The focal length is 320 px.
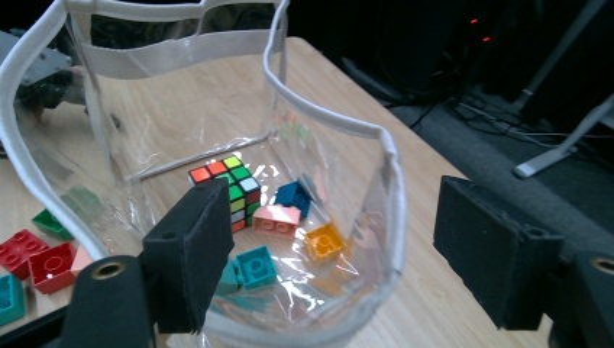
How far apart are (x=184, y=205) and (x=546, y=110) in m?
2.27

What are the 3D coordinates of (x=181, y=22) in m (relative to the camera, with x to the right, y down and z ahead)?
(-0.097, -0.120, 0.245)

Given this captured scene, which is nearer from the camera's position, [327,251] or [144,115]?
[327,251]

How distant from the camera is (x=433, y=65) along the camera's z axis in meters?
1.60

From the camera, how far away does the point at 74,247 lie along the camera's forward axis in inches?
11.79

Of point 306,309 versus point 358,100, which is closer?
point 306,309

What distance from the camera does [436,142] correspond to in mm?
1608

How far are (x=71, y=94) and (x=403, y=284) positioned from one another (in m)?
0.44

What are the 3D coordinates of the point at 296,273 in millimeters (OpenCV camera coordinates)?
(-10, 100, 322)

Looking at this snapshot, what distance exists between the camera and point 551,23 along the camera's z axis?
170.1cm

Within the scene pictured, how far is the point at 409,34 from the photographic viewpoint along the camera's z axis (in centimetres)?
155.6

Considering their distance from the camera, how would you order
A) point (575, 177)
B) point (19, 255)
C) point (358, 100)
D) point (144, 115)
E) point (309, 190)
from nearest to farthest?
point (19, 255), point (309, 190), point (144, 115), point (358, 100), point (575, 177)

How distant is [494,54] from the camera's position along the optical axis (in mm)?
1907

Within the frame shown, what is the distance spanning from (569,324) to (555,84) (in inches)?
85.36

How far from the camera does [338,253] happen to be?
33.2 cm

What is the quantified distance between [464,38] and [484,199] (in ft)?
6.52

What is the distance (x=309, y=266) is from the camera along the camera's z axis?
329 mm

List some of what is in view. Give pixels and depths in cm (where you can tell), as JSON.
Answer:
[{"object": "pink brick", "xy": [275, 218], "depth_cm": 32.6}, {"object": "blue brick", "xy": [293, 196], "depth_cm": 34.9}, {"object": "puzzle cube", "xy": [230, 187]}, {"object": "orange brick", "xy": [323, 241], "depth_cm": 33.3}, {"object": "bag", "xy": [388, 167], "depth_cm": 16.5}, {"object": "teal brick", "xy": [255, 266], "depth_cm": 30.1}]
